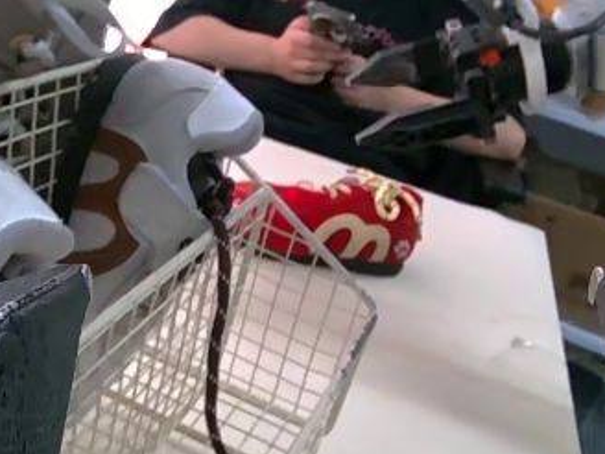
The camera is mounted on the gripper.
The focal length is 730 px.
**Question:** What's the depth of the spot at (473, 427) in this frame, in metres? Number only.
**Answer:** 0.465

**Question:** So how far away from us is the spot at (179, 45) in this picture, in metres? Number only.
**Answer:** 1.266

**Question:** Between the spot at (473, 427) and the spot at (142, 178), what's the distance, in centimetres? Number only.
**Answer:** 29.5

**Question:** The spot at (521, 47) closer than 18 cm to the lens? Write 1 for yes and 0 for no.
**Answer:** 0

